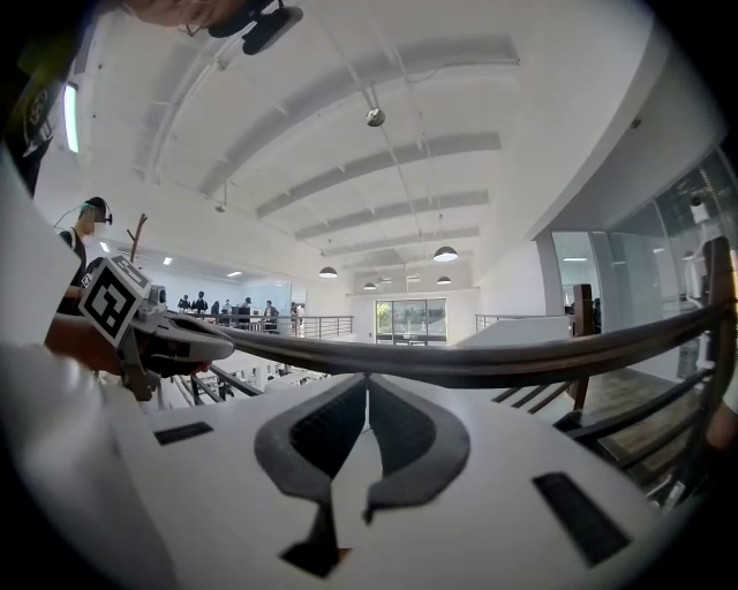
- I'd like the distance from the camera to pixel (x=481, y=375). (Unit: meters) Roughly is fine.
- 0.3 m
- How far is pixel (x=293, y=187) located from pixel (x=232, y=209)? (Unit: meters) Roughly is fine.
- 1.6 m
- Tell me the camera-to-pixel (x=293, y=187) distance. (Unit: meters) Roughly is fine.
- 3.3 m
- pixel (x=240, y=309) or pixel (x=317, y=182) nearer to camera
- pixel (x=317, y=182)
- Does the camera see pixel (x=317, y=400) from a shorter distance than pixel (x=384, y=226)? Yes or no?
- yes
